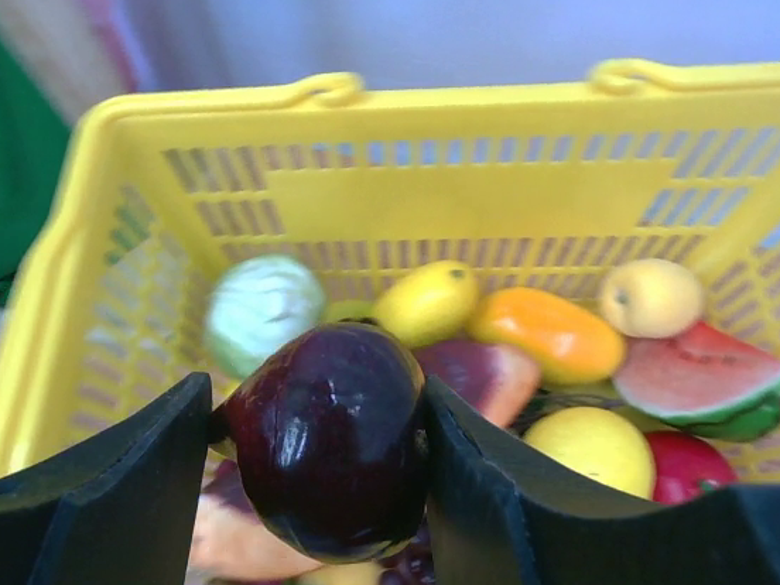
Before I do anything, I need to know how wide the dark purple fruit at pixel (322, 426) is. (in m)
0.044 m.
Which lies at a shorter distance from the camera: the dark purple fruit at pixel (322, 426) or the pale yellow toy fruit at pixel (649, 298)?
The dark purple fruit.
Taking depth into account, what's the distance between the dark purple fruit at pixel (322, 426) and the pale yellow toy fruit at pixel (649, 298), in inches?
14.1 in.
